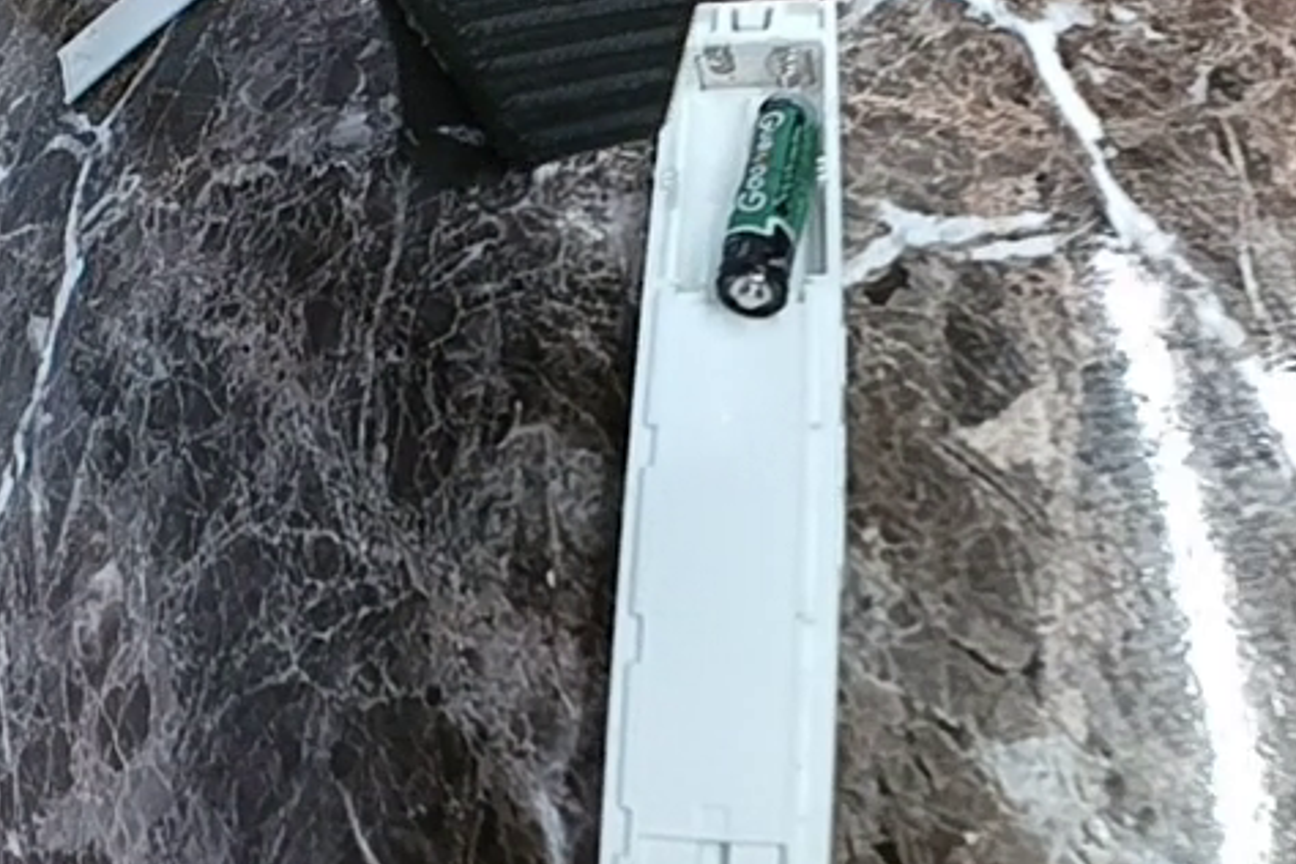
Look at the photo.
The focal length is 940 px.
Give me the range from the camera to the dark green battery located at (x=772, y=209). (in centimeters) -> 12.8
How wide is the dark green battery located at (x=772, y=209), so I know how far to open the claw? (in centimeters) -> 1.1
